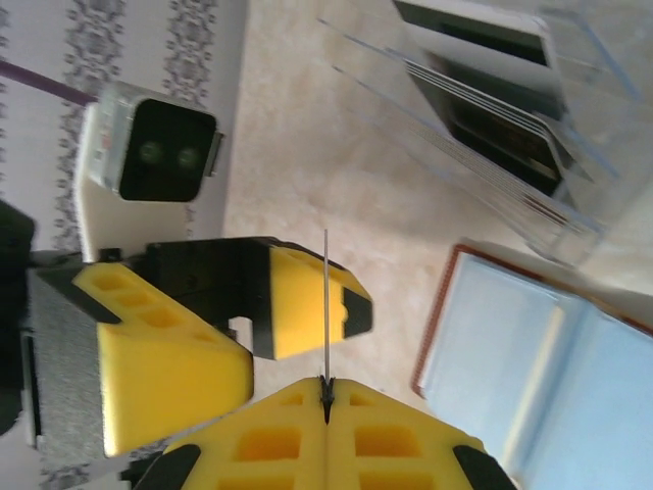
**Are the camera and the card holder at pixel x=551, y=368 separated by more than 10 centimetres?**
yes

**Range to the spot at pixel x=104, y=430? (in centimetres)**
10.3 centimetres

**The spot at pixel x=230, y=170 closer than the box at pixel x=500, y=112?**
no

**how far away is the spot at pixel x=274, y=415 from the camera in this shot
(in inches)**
2.9 inches

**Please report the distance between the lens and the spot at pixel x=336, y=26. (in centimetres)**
38.9 centimetres

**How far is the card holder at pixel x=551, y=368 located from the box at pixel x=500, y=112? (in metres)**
0.118 metres

